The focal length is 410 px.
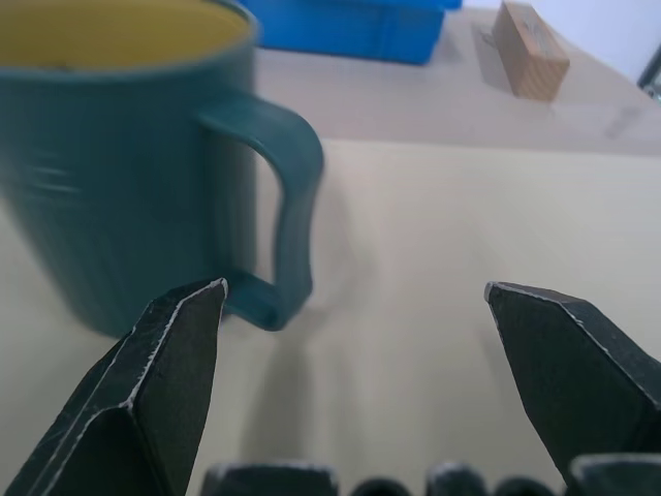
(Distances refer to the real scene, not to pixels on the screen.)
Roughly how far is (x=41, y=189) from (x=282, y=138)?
0.199 feet

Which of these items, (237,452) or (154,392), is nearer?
(154,392)

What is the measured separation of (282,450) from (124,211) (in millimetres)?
81

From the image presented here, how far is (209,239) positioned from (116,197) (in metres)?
0.030

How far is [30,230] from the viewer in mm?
111

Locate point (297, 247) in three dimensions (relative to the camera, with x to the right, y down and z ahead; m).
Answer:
(-0.008, 0.000, 0.120)

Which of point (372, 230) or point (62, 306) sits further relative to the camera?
point (372, 230)

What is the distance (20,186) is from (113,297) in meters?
0.042

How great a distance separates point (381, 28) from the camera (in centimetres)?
34.7

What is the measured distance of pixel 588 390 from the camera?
6.7 cm

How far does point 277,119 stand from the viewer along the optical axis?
103 millimetres

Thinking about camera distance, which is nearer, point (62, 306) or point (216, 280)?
point (216, 280)

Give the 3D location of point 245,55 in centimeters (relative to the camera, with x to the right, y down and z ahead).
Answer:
(-2.0, -4.9, 10.4)

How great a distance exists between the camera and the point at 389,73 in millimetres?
360

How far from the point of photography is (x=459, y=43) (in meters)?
0.439

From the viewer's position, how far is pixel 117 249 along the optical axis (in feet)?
0.370

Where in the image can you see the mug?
[124, 155]

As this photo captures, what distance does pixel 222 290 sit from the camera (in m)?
0.094
